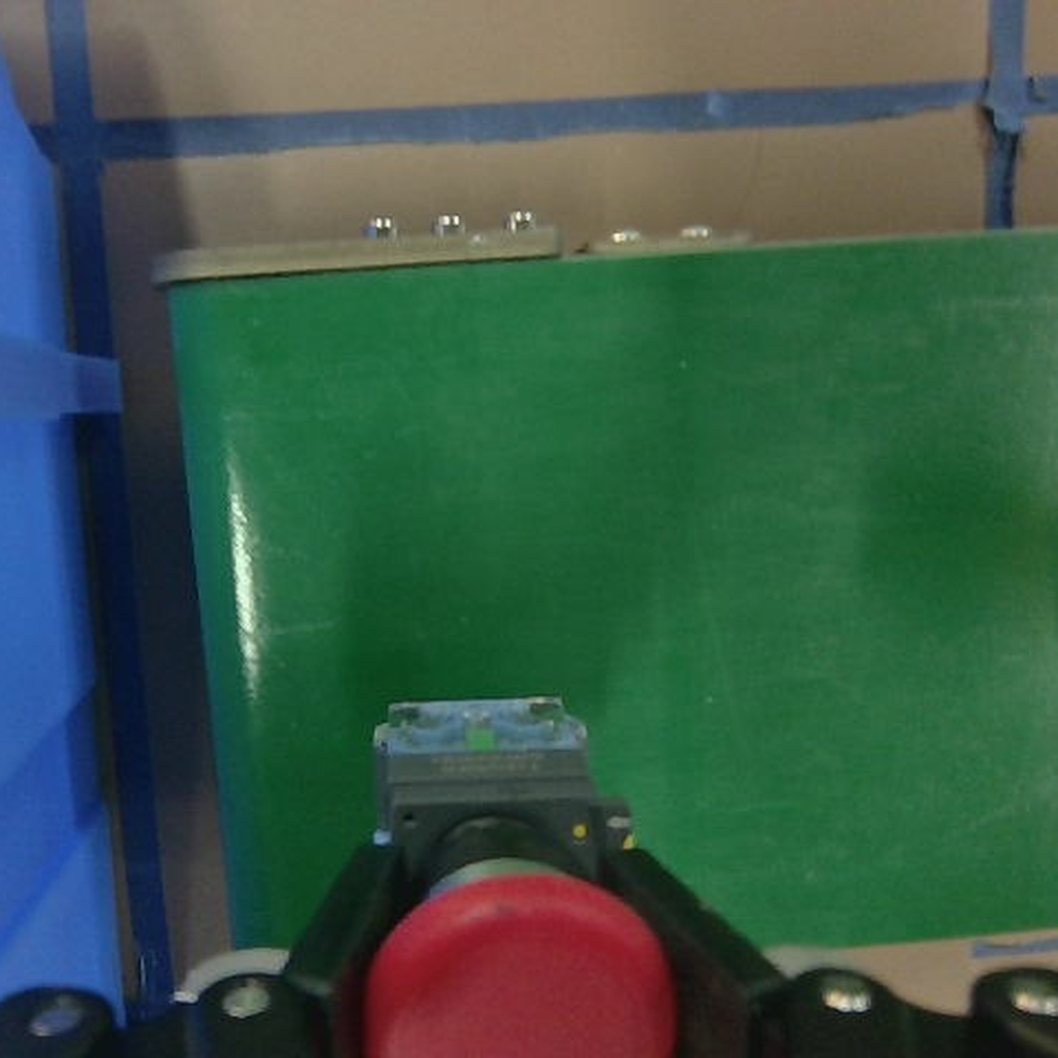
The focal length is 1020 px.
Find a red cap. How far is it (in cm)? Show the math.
Position in the image: (523, 970)
Opposite edges: (373, 963), (668, 963)
Apparent size = 668 - 373 = 295 px
Actual size ≈ 3.5 cm
Distance = focal length × actual size / apparent size = 1020 × 3.5 / 295 = 12.1 cm
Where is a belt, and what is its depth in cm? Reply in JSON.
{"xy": [699, 554], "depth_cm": 21.1}
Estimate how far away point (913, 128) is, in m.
0.27
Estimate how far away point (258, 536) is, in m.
0.20
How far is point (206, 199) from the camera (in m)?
0.26
